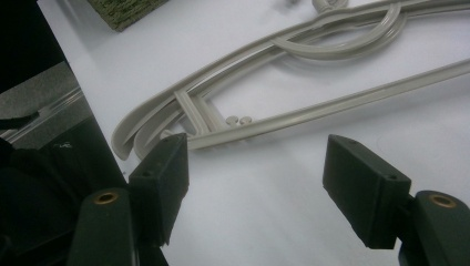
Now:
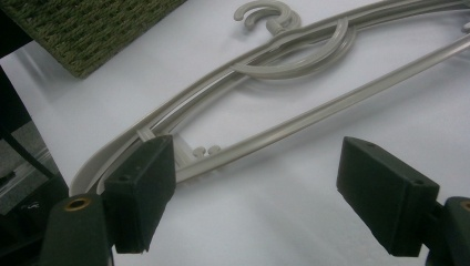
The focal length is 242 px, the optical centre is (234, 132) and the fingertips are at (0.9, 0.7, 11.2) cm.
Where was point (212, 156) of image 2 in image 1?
[243, 127]
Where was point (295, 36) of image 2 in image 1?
[341, 16]
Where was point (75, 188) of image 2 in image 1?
[114, 144]
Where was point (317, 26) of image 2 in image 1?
[366, 8]
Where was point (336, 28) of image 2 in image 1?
[386, 13]
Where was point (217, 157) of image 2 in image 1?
[247, 129]
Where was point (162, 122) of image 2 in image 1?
[197, 87]
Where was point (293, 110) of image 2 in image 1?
[326, 92]
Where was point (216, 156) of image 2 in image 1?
[248, 127]
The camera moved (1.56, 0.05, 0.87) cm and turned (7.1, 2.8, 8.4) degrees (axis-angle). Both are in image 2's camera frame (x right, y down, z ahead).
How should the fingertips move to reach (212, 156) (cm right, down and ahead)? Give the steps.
Same point in image 1: (243, 127)
Lens distortion: small
Corrected for the turn = (243, 127) rotated by (-7.1, -2.8, -8.4) degrees = (233, 157)
Disparity in x = 233 − 212 = 21 px
Pixels from centre = 233 − 234 = -1 px
Depth = (focal length × move right − pixels from centre × move ahead) ÷ disparity = (242 × 1.56 − (-1) × 0.87) ÷ 21 = (377.52 − (-0.87)) ÷ 21 = 378.39 ÷ 21 = 18.0 cm
Right of the camera = (x − centre x) × depth ÷ focal length = (212 − 234) × 18.0 ÷ 242 = -1.6 cm
Down from the camera = (y − centre y) × depth ÷ focal length = (156 − 132) × 18.0 ÷ 242 = 1.8 cm
From the fingertips = (right, down, depth) − fingertips = (-1.6, 1.8, 18.0) − (0.9, 0.7, 11.2) = (-2.5, 1.1, 6.8) cm
Is that point where the fingertips would close? no
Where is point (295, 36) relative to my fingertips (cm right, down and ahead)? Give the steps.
Same point in image 1: (341, 16)
Lens distortion: small, but the parallax is too slight for a reliable depth
Estimated depth ≈ 23.9 cm
Right of the camera = (x − centre x) × depth ÷ focal length = (295 − 234) × 23.9 ÷ 242 = 6.0 cm
Down from the camera = (y − centre y) × depth ÷ focal length = (36 − 132) × 23.9 ÷ 242 = -9.5 cm
From the fingertips = (right, down, depth) − fingertips = (6.0, -9.5, 23.9) − (0.9, 0.7, 11.2) = (5.1, -10.2, 12.7) cm
Is that point where the fingertips would close? no
